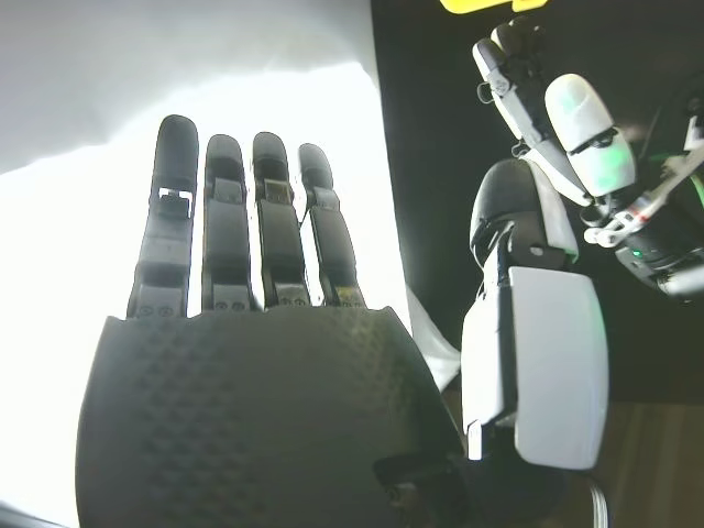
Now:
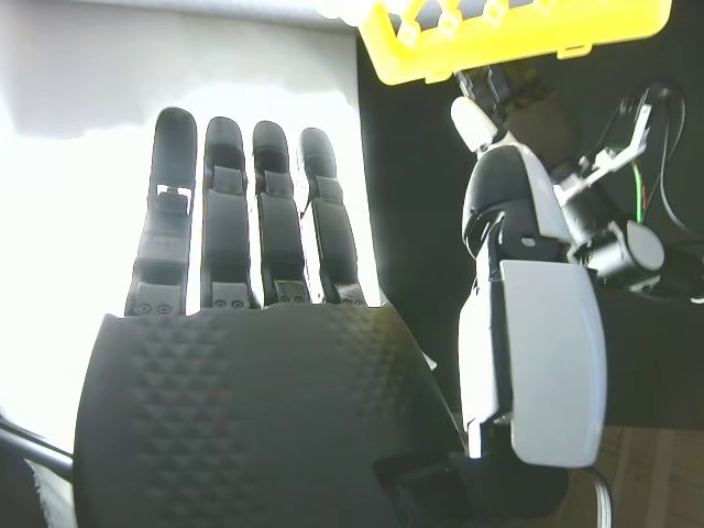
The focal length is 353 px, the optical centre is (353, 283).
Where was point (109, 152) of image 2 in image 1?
[69, 179]
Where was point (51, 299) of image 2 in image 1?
[30, 374]
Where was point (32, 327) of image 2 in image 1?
[14, 408]
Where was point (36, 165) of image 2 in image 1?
out of view
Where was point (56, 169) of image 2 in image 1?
[3, 214]
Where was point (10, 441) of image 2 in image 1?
out of view
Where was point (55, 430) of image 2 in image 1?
[66, 510]
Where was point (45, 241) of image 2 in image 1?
[8, 307]
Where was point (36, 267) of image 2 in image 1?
[4, 340]
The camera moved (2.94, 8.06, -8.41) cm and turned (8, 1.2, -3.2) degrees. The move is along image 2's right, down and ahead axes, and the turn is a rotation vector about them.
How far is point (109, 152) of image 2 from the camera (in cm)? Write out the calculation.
Same point in image 1: (69, 179)
Lens distortion: too large to triangulate
Depth ≈ 35.7 cm
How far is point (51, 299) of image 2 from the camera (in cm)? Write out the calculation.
Same point in image 1: (30, 374)
Lens distortion: too large to triangulate
Depth ≈ 34.0 cm
